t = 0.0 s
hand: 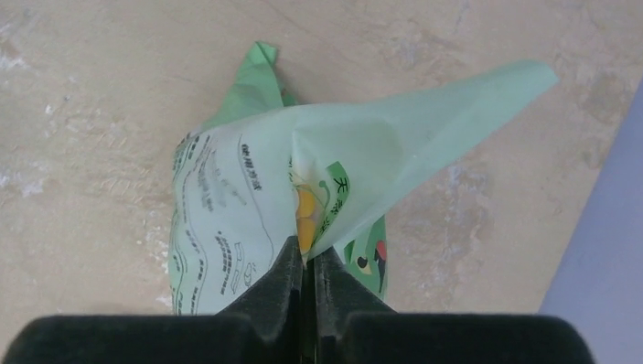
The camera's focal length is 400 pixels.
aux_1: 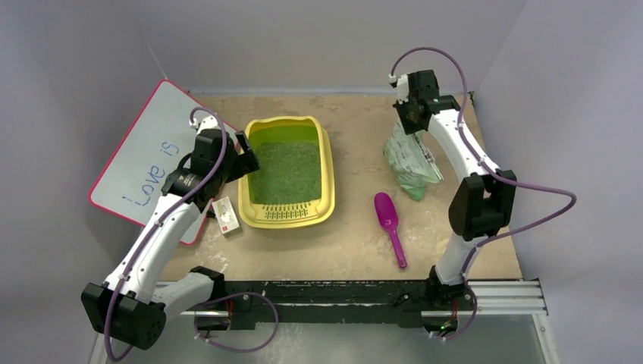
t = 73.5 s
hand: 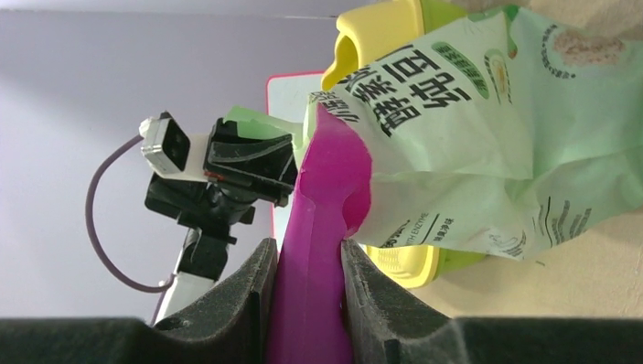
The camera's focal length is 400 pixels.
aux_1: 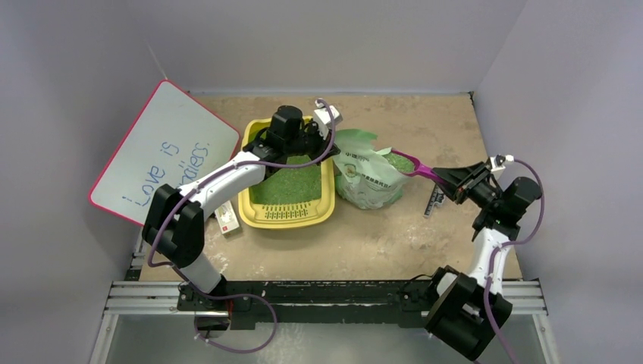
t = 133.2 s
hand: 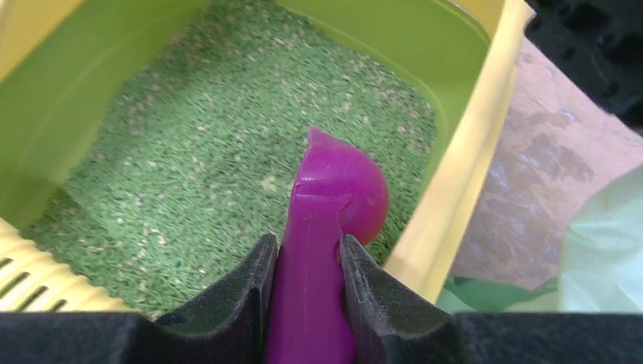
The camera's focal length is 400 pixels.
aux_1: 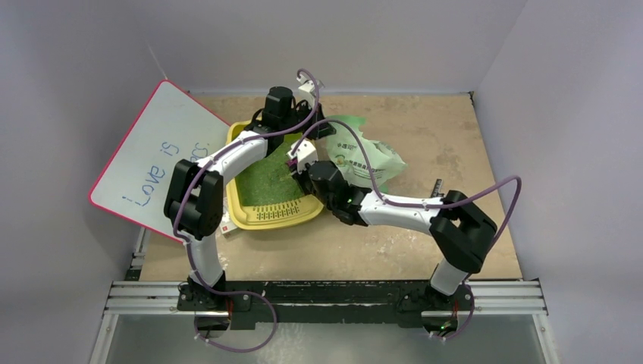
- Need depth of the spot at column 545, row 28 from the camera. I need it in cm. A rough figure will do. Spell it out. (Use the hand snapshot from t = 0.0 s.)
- Thirty-four centimetres.
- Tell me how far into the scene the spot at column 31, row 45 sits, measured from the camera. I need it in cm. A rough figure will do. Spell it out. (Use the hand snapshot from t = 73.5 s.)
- Ninety-six centimetres.
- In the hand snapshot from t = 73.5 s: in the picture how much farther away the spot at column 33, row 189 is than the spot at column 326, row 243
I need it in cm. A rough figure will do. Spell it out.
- Eighty centimetres.
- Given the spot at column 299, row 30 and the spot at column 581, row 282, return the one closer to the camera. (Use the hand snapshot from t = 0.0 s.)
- The spot at column 299, row 30.
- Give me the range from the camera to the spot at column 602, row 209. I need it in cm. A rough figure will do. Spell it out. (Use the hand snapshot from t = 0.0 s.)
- Thirty-nine centimetres.
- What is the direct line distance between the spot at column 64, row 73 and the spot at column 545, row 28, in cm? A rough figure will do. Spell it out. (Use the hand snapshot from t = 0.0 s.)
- Thirty-seven centimetres.
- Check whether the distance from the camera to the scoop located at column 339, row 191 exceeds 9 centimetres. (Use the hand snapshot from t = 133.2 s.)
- Yes.
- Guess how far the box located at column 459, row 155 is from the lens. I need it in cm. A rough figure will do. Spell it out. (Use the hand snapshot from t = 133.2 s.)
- Seventeen centimetres.
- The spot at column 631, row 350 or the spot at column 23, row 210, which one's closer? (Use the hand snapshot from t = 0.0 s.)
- The spot at column 23, row 210.
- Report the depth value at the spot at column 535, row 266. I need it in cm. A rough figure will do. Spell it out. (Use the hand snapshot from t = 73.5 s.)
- Thirty-eight centimetres.
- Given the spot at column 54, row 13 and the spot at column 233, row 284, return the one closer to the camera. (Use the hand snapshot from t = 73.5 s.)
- The spot at column 233, row 284.
